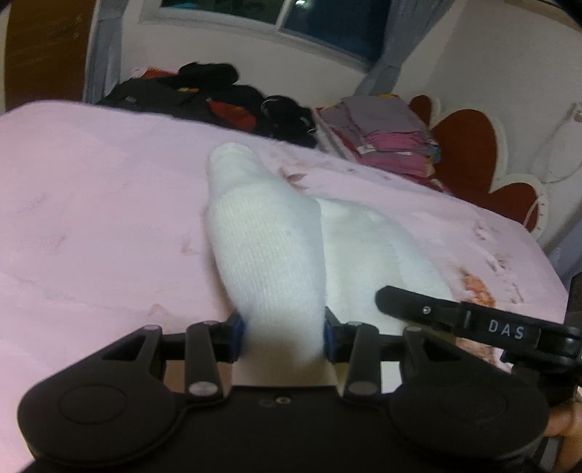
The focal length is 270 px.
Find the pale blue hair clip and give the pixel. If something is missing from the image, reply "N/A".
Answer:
N/A
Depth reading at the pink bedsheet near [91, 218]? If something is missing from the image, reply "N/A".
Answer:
21.6 cm
